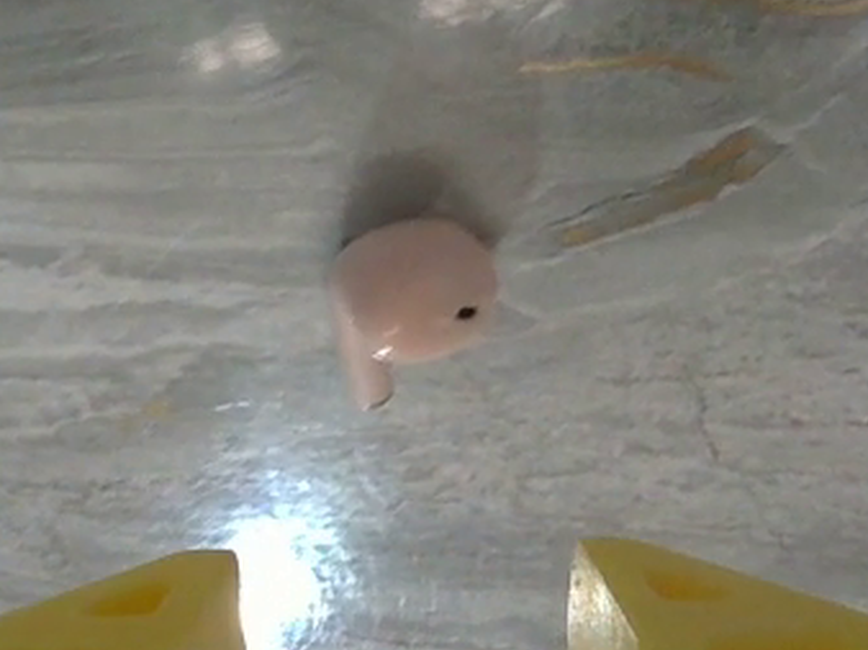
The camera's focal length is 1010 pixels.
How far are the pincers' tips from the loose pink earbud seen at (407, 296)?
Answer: Around 3 cm, I'd say.
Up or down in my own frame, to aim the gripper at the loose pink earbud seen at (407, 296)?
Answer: It's up in the gripper's frame.
